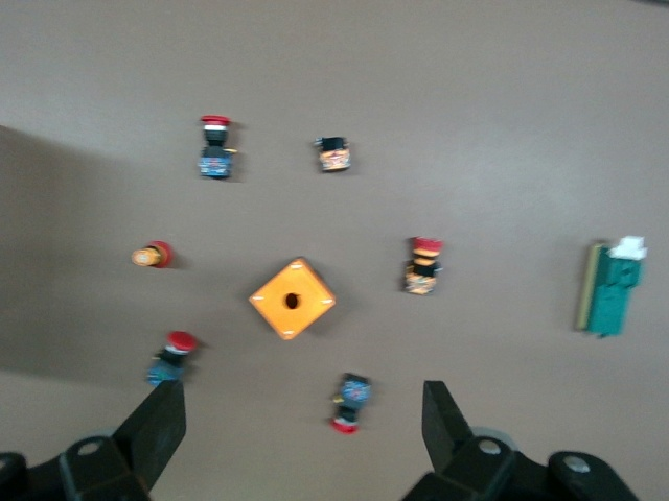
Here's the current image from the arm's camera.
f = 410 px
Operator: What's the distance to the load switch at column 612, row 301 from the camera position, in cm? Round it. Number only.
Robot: 54
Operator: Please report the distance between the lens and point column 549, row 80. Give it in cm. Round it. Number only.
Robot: 53
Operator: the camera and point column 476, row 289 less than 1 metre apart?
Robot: yes
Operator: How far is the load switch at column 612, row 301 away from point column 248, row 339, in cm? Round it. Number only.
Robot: 50
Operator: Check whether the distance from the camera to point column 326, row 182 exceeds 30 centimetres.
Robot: yes
